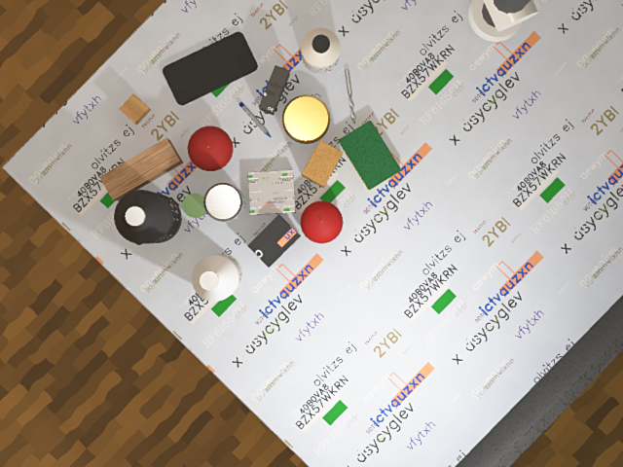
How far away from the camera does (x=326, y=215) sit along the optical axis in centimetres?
238.8

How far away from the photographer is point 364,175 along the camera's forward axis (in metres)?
2.432

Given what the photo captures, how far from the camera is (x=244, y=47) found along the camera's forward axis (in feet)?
8.030

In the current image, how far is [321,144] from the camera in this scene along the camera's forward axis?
2.365 meters

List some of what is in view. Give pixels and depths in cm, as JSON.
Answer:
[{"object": "box", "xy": [274, 240], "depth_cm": 240.3}, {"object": "bottle", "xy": [216, 277], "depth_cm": 215.5}]

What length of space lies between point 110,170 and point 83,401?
113.1cm

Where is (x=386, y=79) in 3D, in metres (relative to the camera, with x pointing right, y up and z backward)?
(0.135, 0.276, -2.456)

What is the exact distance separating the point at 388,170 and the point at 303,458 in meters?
0.536

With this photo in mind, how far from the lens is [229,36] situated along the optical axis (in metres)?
2.448

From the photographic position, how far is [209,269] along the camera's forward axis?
2222 mm

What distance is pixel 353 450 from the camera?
8.056ft

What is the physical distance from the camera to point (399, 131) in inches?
96.69

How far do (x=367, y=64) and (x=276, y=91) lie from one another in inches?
7.17

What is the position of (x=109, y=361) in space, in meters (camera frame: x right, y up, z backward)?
(-0.495, -0.314, -3.370)

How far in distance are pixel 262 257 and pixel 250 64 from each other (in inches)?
13.63

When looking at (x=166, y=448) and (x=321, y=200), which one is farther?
(x=166, y=448)
